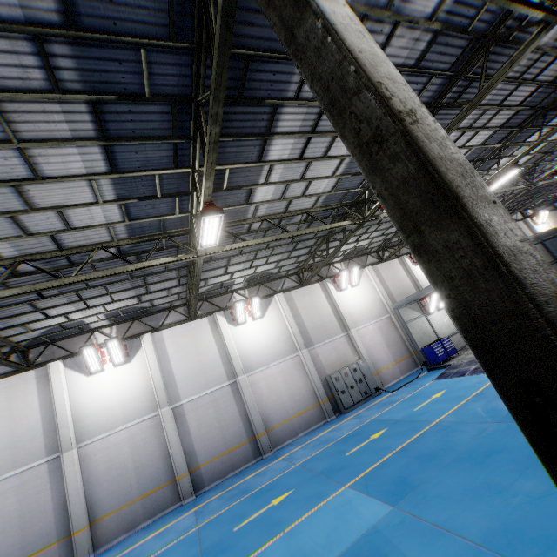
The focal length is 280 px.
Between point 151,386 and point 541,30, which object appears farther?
point 151,386

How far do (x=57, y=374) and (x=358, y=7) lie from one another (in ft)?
55.9

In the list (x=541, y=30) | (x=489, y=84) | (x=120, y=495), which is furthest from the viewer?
(x=120, y=495)

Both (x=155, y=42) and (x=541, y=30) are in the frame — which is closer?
(x=155, y=42)

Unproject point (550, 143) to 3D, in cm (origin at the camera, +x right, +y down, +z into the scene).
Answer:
(1604, -798, 1642)

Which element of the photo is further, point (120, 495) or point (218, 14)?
point (120, 495)

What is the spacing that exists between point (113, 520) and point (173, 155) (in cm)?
1462

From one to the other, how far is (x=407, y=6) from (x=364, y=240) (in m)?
13.8

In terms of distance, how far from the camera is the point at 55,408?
12.4m

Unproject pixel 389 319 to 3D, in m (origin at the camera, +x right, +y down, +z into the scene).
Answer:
(8.04, 3.00, 20.19)

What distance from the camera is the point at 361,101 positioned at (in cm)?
193

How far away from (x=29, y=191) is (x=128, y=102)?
3163 mm

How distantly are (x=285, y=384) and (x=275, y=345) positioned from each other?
2286mm

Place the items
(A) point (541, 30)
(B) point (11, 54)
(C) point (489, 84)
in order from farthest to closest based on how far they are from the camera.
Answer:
1. (C) point (489, 84)
2. (A) point (541, 30)
3. (B) point (11, 54)

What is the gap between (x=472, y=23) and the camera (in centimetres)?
678

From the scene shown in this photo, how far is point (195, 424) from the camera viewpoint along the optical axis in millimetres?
13914

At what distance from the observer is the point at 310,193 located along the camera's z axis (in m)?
10.9

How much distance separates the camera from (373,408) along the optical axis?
14.4 meters

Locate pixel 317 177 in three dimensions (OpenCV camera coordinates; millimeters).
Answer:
(1405, -3678, 10102)

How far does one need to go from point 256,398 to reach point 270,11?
1562 centimetres

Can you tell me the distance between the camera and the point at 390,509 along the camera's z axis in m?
6.02

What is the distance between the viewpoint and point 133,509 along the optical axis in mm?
11938

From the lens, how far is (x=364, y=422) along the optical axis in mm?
12766
